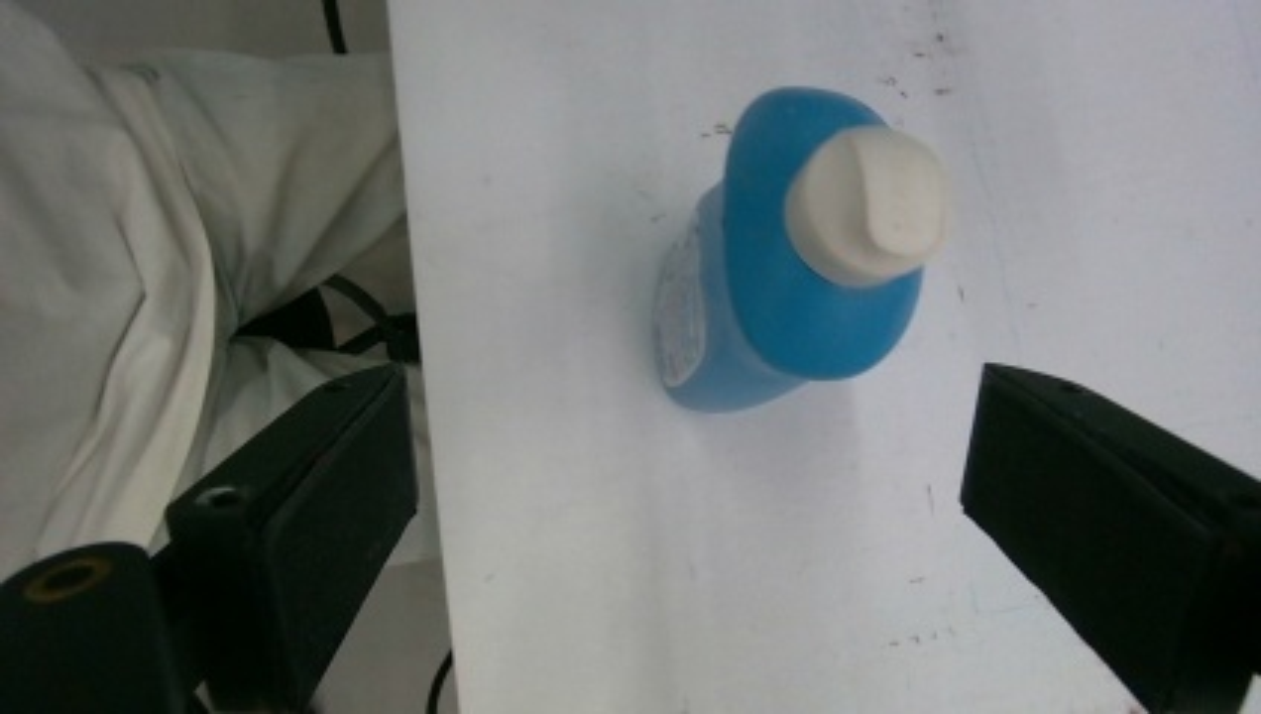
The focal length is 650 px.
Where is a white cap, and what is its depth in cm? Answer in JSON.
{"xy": [869, 203], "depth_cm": 12.5}
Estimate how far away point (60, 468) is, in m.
0.35
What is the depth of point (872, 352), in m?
0.16
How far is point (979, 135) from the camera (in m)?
0.35
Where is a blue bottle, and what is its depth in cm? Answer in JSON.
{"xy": [789, 275], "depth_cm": 15.0}
